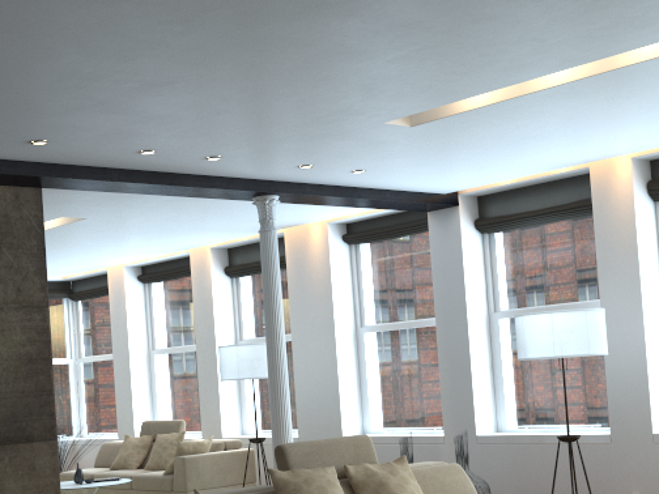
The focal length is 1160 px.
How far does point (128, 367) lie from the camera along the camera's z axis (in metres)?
15.3

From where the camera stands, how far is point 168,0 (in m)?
5.06

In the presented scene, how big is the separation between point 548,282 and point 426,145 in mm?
2882

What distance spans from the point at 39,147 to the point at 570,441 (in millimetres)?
4750

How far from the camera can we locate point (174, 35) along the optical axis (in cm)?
556

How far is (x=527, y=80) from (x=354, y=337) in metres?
6.09

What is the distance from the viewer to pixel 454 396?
11.4m

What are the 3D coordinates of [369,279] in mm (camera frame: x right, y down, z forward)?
(429, 353, 12754)

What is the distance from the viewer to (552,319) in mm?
9214

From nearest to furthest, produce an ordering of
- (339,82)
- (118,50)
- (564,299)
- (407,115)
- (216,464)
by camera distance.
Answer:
1. (118,50)
2. (339,82)
3. (407,115)
4. (564,299)
5. (216,464)

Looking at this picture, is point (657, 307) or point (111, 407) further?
point (111, 407)

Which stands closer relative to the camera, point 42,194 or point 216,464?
point 42,194

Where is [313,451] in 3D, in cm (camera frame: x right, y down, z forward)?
(-10, 125, 707)

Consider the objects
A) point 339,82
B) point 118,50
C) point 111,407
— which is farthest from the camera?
point 111,407

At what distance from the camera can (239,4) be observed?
521 cm

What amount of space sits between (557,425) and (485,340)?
111 centimetres

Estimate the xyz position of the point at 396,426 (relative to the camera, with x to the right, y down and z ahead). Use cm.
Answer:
(72, 191, 1236)

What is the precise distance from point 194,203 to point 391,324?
9.59ft

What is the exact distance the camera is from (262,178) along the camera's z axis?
31.5 feet

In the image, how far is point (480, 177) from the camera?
1049 cm

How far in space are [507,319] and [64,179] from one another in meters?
4.89

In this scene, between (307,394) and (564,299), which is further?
(307,394)

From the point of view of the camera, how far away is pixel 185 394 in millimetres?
14964
